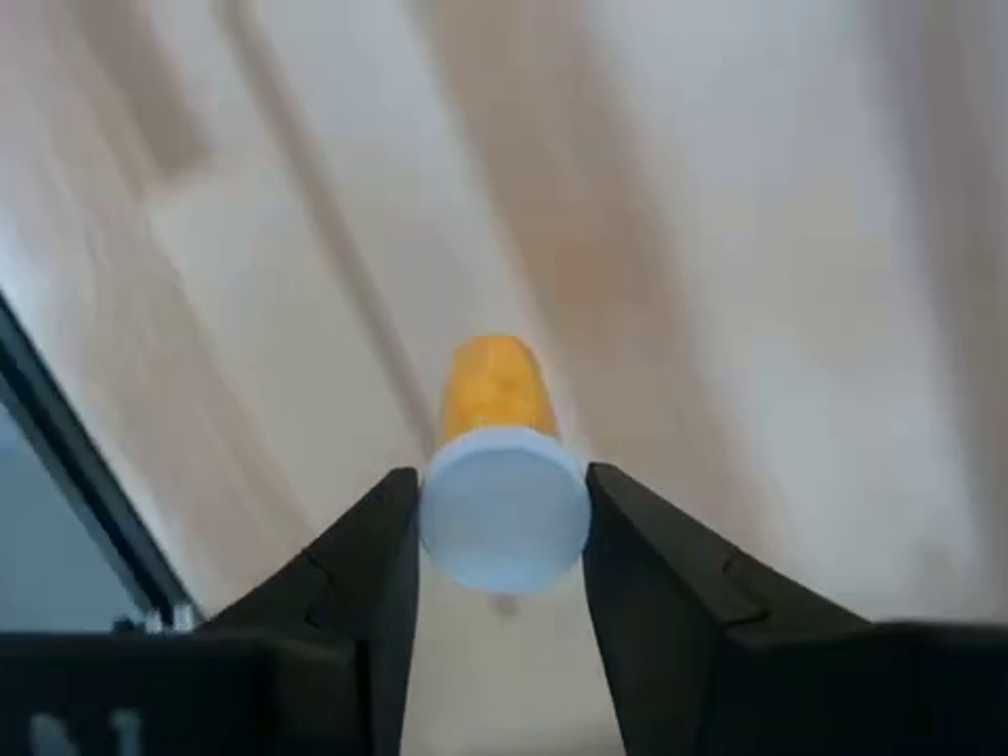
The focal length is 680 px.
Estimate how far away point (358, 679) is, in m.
0.07
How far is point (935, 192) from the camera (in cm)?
15.4
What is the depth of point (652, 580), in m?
0.08
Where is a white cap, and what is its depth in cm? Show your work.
Location: (507, 511)
Endpoints: (505, 427), (505, 593)
Apparent span = 593 - 427 = 166 px
True span ~ 2.5 cm
Depth = focal length * true span / apparent span = 680 * 2.5 / 166 = 10.2 cm
